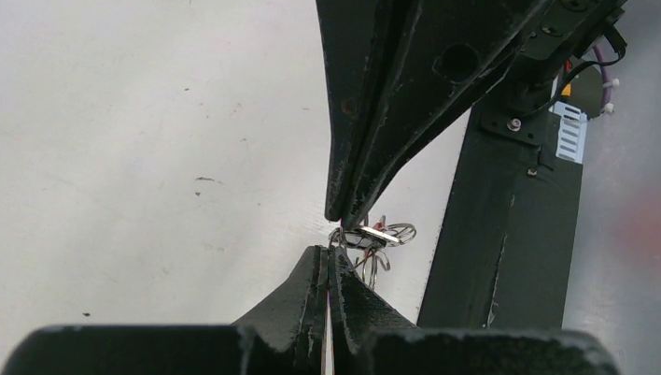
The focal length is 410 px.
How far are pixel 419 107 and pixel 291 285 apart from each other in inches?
2.13

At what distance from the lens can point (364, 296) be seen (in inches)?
3.71

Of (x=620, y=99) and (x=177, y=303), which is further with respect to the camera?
(x=620, y=99)

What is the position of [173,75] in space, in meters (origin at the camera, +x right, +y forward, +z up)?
(-0.171, 0.445, 0.121)

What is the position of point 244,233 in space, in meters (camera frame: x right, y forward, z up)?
(-0.081, 0.382, -0.043)

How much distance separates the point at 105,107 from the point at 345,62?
0.407m

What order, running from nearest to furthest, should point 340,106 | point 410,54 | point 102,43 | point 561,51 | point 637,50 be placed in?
point 410,54, point 340,106, point 561,51, point 102,43, point 637,50

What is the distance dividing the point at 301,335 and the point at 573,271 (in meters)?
0.400

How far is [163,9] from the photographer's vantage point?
0.479 meters

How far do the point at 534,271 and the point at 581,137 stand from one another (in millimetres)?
169

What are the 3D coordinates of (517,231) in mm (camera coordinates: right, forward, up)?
(185, 397, -43)

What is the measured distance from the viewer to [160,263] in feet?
1.207

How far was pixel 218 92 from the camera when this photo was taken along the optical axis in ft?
1.442

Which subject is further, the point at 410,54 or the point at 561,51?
the point at 561,51

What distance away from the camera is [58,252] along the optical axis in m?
0.367

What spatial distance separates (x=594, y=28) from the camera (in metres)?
0.354

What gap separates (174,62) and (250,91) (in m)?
0.093

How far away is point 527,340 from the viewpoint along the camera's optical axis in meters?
0.033

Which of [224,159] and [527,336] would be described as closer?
[527,336]

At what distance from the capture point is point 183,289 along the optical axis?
0.360m

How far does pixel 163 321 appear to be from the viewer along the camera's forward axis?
0.349 metres

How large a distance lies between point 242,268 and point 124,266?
10.6 centimetres

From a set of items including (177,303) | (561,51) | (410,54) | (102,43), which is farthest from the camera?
(102,43)
